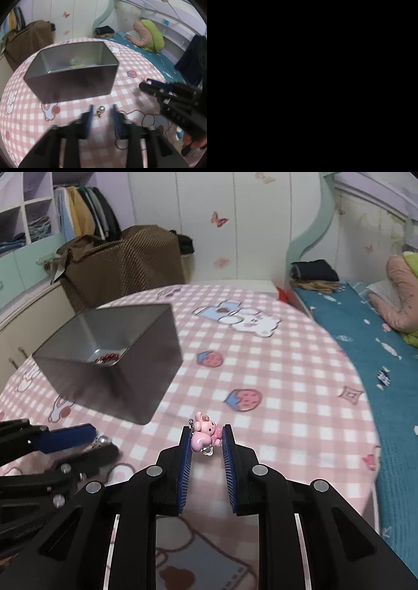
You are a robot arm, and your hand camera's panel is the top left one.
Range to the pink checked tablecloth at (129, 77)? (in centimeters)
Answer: Roughly 19.1 cm
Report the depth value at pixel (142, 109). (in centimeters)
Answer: Roughly 13.9 cm
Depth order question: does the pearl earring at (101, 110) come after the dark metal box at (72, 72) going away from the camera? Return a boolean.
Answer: True
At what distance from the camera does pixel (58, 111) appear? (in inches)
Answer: Roughly 4.7 in
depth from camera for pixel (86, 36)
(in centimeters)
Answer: Roughly 131.4 cm
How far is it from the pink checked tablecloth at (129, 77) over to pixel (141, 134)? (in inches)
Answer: Roughly 5.9 in
